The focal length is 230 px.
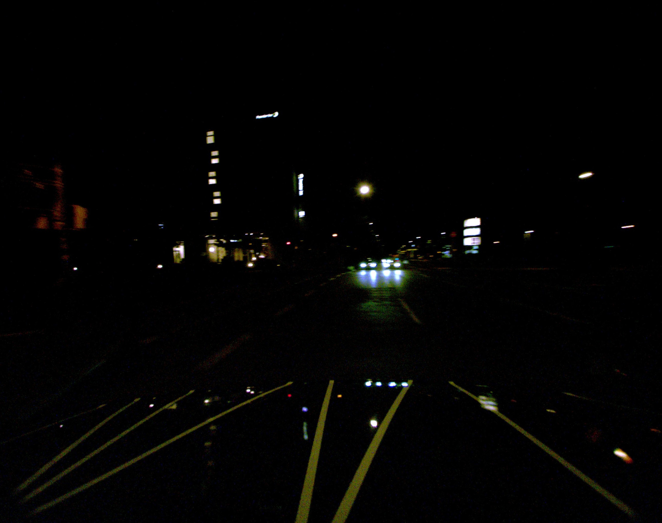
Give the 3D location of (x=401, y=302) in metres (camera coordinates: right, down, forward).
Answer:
(2.41, 1.35, 8.16)

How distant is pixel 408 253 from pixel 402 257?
17910 mm

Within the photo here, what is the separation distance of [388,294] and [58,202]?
1012 cm

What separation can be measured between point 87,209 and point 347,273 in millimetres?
28437

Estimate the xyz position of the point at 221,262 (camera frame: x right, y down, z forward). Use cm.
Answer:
(-1594, -29, 3339)

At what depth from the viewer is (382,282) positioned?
14571 mm

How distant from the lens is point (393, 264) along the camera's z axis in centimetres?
3176

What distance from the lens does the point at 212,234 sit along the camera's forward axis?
30087mm

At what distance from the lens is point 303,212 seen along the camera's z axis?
3260cm

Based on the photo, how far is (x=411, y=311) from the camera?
6835 mm

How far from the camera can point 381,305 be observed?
7.77 meters

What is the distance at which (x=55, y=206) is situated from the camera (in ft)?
17.0

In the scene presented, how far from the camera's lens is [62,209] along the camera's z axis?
5.32m

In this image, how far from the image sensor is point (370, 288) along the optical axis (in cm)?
1162

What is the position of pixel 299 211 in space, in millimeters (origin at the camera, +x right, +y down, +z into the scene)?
(-4650, -7581, 33426)
